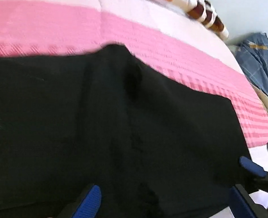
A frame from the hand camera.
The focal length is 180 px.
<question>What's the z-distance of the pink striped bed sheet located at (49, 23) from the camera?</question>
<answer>23.2 centimetres</answer>
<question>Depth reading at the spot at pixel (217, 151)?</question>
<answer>23.8 centimetres</answer>
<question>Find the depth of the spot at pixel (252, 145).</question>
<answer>34.7 centimetres</answer>
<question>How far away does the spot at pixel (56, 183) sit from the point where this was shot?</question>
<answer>12.5 centimetres</answer>
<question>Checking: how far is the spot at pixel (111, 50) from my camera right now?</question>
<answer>22.3 centimetres</answer>
